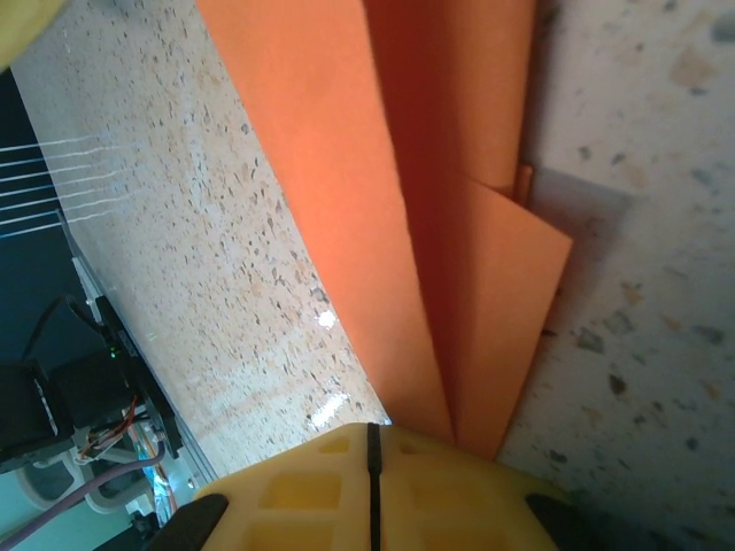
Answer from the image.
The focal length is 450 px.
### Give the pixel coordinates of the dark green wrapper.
No dark green wrapper in this image

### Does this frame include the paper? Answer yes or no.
Yes

